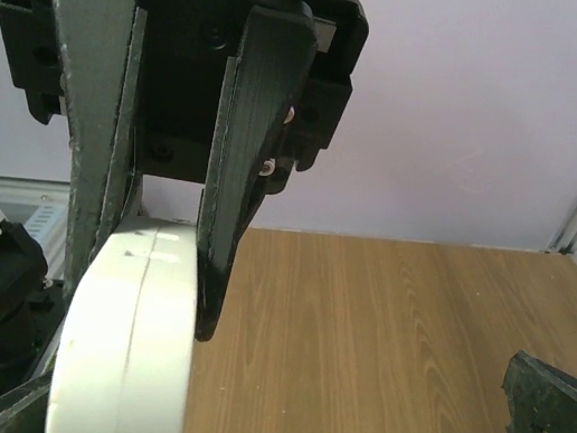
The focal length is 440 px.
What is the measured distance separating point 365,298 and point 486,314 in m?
0.163

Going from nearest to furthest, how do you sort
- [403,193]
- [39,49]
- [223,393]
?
[39,49] < [223,393] < [403,193]

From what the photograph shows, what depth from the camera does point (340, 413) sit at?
0.433 meters

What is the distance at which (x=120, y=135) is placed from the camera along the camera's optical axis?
9.1 cm

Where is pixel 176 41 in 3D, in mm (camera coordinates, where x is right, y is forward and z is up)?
(-30, 121, 47)

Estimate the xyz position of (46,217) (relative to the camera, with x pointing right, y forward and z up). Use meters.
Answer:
(-0.351, 0.638, -0.002)

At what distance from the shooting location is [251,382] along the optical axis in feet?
1.485

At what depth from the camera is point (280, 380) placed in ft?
1.500

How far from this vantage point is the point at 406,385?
466 millimetres

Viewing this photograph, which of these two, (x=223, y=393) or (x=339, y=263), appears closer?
(x=223, y=393)

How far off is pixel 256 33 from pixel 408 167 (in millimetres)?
597

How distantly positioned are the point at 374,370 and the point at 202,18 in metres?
0.441

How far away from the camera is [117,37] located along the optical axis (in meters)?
0.098

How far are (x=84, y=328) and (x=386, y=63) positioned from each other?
1.938 ft

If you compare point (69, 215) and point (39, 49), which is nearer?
point (69, 215)

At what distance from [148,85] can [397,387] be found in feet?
1.408

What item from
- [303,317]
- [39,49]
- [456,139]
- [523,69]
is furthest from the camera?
[456,139]

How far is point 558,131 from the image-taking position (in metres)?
0.630

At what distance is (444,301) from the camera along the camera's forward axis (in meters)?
0.578

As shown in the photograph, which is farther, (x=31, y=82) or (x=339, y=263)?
(x=339, y=263)

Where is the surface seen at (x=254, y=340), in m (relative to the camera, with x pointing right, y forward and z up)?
(-0.039, 0.498, -0.143)

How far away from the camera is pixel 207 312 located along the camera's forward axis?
8.8 centimetres

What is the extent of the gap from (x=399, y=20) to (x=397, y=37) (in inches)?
0.78
